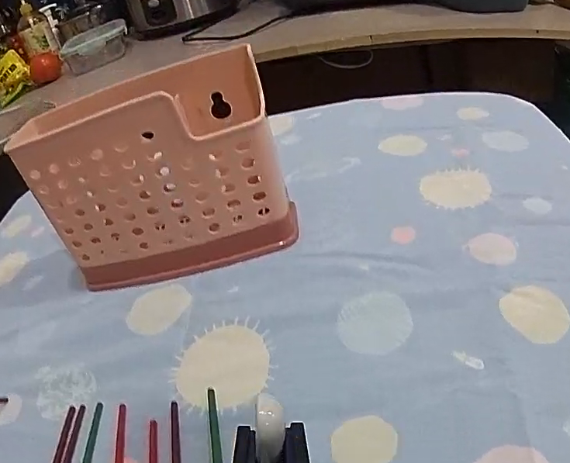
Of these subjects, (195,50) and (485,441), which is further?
(195,50)

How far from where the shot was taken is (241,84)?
0.348m

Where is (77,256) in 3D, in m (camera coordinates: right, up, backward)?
(-0.170, -0.016, -0.370)

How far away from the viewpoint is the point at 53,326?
0.361m

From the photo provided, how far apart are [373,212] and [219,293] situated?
0.137 metres

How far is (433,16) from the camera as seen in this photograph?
764 mm

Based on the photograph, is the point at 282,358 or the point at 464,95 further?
the point at 464,95

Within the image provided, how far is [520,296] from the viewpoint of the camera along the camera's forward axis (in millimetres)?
281

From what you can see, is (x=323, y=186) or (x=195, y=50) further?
(x=195, y=50)

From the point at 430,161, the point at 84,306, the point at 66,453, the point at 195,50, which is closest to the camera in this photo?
the point at 66,453

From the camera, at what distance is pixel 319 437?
0.237m

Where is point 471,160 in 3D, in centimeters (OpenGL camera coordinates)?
(16.9, 7.1, -41.7)

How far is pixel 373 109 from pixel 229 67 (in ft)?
0.810

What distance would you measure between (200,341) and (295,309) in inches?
2.63

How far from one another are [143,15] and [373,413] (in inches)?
38.87

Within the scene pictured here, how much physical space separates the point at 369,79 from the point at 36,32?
831 millimetres

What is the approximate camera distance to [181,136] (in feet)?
1.009

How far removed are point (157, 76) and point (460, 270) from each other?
25.6 centimetres

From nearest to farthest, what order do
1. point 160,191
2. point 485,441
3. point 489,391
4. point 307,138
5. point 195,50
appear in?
point 485,441, point 489,391, point 160,191, point 307,138, point 195,50

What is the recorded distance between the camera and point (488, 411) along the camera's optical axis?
0.738 ft

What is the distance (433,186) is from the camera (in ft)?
1.288

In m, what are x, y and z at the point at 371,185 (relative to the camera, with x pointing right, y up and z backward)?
(0.075, 0.041, -0.412)

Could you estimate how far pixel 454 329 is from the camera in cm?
27.1
